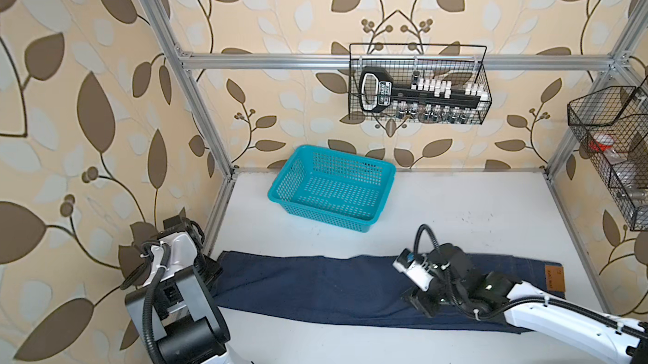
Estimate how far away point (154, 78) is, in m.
0.86
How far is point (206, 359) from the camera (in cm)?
50.7
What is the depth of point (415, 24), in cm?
87.6
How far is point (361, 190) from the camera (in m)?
1.18
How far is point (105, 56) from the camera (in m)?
0.69
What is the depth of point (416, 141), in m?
1.16
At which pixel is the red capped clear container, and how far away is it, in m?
(603, 142), 0.824 m
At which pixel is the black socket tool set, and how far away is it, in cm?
(419, 100), 86.0 cm
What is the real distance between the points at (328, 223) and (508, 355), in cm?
61.3
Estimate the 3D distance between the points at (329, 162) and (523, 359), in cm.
80.8
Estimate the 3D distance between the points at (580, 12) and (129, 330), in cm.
131.9
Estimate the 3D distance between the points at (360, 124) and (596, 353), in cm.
86.6
